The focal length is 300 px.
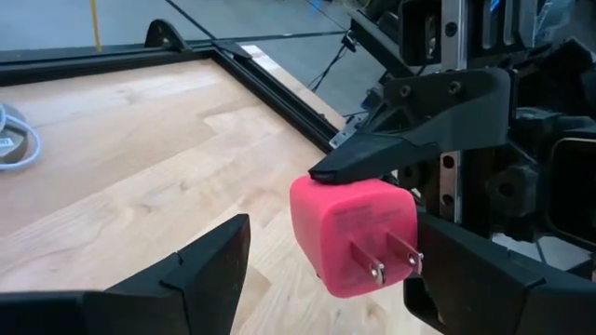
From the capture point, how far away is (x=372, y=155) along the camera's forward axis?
0.357 feet

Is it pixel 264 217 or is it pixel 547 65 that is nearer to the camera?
pixel 547 65

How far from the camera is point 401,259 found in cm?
9.8

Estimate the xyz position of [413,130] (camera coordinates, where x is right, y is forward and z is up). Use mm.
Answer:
(44, 117, 16)

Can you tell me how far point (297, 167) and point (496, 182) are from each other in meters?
0.359

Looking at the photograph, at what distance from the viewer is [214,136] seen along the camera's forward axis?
431 mm

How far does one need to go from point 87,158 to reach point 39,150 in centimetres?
3.8

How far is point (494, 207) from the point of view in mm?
139

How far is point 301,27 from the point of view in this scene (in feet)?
13.989

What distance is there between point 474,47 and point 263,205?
300mm

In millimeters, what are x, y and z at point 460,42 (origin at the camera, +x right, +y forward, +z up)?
(71, 133, 57)

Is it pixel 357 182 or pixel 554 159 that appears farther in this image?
pixel 554 159

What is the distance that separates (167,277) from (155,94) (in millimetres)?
425

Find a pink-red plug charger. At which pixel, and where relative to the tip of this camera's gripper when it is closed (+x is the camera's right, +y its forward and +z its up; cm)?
(352, 231), offset (0.6, -1.4, 0.0)

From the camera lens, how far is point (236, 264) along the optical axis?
89 millimetres

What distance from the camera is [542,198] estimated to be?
0.132 meters

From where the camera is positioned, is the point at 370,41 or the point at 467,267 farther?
the point at 370,41

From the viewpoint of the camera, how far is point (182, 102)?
1.454 feet
